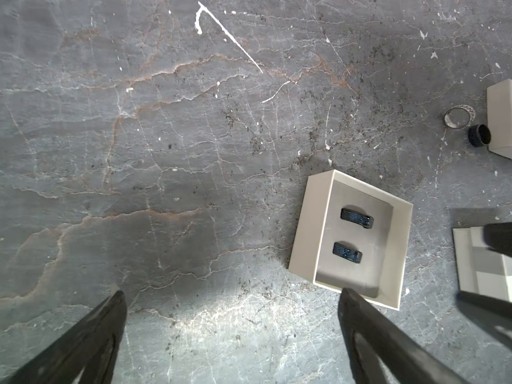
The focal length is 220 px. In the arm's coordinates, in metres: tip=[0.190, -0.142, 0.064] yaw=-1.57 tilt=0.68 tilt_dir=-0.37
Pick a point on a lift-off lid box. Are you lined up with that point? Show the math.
Lift-off lid box: pixel (308, 232)
Spot straight below the gripper: (210, 275)
Offset right in the image ≈ 0.069 m
Offset up in the image ≈ 0.026 m
Image right, in the arm's axes = (cos(yaw), sin(yaw)) = (cos(-1.57), sin(-1.57)) = (0.001, -1.000)
Image up, in the arm's axes = (-sin(yaw), cos(yaw)) = (1.000, 0.001)
Move = offset right × image right + offset up × image up = 0.069 × (0.001, -1.000) + 0.026 × (1.000, 0.001) = (0.026, -0.069) m
Goal = tip + move = (0.190, -0.142) + (0.026, -0.069) = (0.216, -0.211) m
Length of the move = √(0.026² + (-0.069)²) = 0.074 m
Lined up (within 0.02 m)? 0.074 ≥ 0.02, so no
